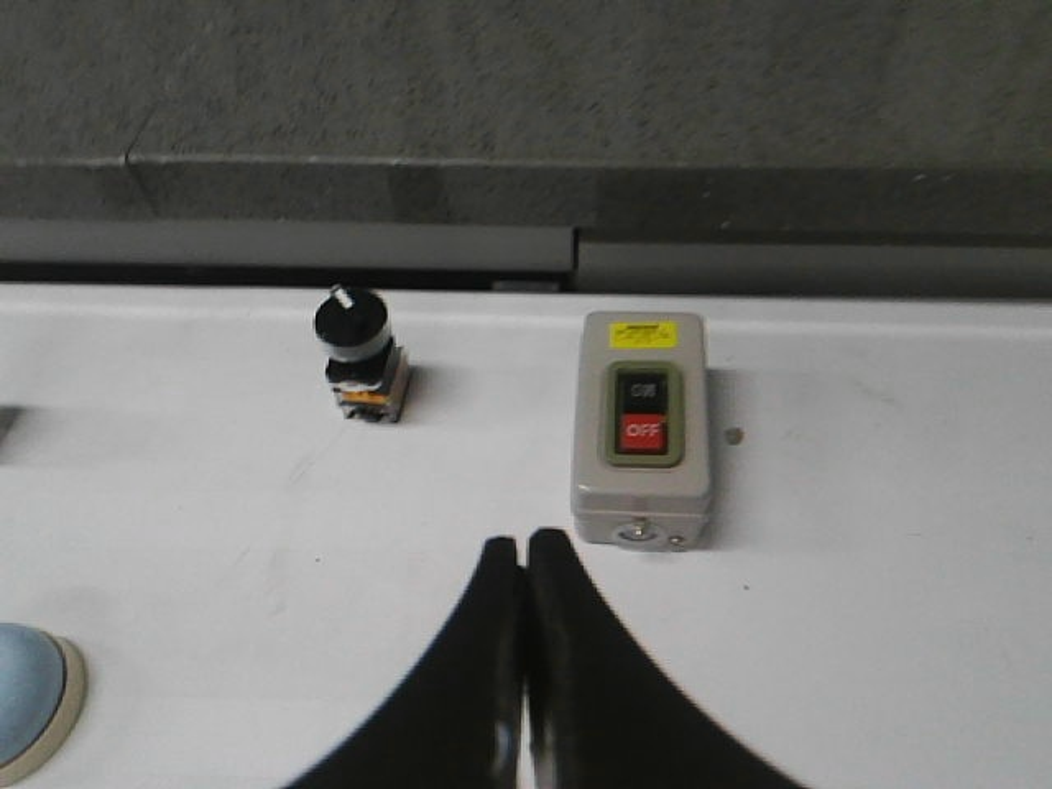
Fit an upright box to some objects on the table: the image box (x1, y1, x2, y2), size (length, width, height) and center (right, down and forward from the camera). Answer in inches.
black rotary switch: [314, 286, 409, 421]; [1.3, 1.3, 3.0]; [-3.1, -0.7, 15.5] in

